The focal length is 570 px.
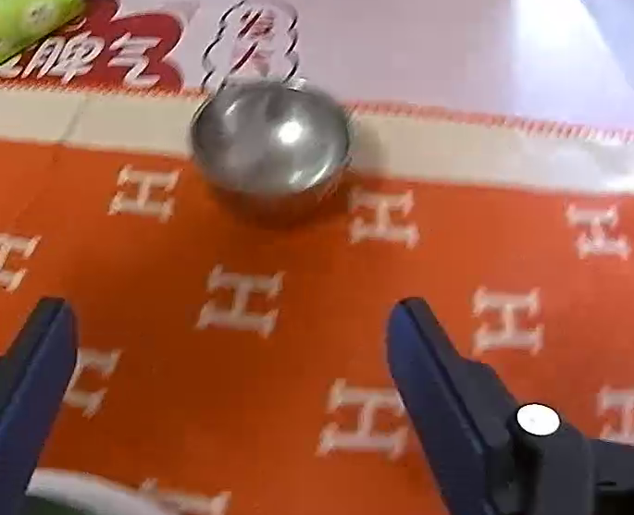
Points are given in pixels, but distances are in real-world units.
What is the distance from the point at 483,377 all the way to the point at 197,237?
0.981 feet

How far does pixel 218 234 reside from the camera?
0.376 m

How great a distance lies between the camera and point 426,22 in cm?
54.5

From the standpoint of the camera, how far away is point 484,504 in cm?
7.8

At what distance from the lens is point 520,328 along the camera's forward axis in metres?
0.348

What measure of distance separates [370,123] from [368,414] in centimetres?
23.9

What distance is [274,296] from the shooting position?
35.3 cm

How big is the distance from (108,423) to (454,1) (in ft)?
1.788

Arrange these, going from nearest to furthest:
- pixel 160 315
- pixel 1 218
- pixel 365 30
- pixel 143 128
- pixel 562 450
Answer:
pixel 562 450
pixel 160 315
pixel 1 218
pixel 143 128
pixel 365 30

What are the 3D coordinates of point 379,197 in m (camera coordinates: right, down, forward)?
(0.045, -0.042, 0.405)

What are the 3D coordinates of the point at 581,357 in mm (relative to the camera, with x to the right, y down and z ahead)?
(172, 70, 337)

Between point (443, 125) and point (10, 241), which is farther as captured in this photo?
point (443, 125)

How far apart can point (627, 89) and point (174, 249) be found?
1.527ft

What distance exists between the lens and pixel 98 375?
0.311 metres

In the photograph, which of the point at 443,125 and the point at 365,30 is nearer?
the point at 443,125

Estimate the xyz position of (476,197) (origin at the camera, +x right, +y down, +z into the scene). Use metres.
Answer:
(0.119, -0.041, 0.409)

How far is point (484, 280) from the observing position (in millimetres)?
368

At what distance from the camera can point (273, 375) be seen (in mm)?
323

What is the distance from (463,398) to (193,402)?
24.2 centimetres

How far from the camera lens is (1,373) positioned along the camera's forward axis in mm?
86

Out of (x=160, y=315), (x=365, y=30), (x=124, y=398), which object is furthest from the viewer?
(x=365, y=30)

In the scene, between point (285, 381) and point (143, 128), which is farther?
point (143, 128)

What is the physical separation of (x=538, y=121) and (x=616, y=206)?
106 millimetres
